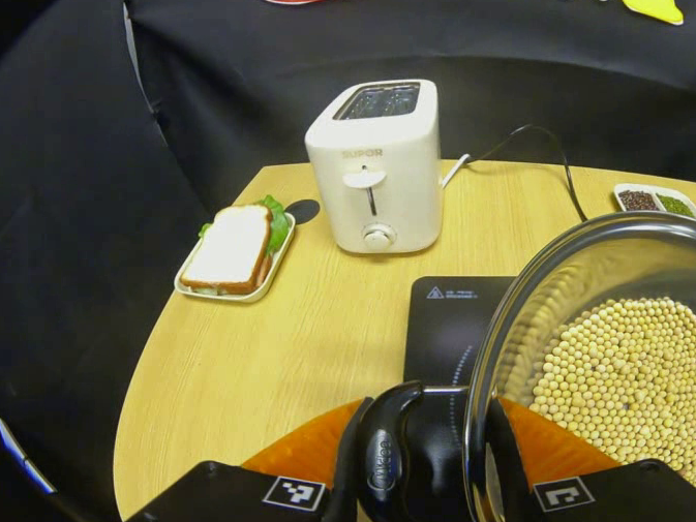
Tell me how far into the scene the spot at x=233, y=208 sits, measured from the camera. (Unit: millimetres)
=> around 415 millimetres
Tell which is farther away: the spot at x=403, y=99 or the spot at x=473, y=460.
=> the spot at x=403, y=99
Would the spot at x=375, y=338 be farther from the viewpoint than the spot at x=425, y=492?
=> yep
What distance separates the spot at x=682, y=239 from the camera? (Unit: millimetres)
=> around 128 millimetres
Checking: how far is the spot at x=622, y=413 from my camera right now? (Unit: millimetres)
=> around 123 millimetres
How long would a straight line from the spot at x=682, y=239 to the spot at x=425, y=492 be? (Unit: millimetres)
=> around 248 millimetres
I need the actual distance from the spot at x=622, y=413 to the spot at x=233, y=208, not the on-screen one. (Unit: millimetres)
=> around 460 millimetres
